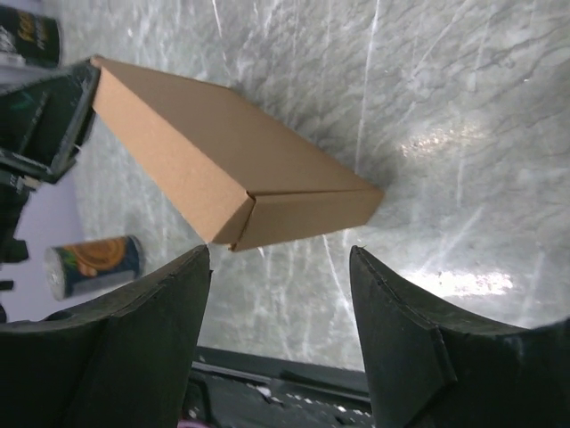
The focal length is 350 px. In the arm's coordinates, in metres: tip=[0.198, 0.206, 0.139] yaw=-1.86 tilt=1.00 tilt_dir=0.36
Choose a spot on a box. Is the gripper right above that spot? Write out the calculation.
Box: at (252, 186)
Where the gripper would land: (415, 218)
Error right in the picture ~ -0.020 m
Error up in the picture ~ 0.028 m
Picture right, in the arm's axes = (cos(yaw), sin(yaw)) = (cos(-1.86), sin(-1.86)) = (-0.285, -0.958)
Picture up, in the arm's axes = (-sin(yaw), cos(yaw)) = (0.958, -0.285)
Move = error right * picture right + error up * picture up = -0.020 * (-0.285, -0.958) + 0.028 * (0.958, -0.285) = (0.033, 0.011) m
New position = tip + move = (0.198, 0.206) + (0.033, 0.011) = (0.231, 0.217) m
Length of the move = sqrt(0.033**2 + 0.011**2) = 0.035 m
Lined up (within 0.02 m)? 0.035 >= 0.02, so no
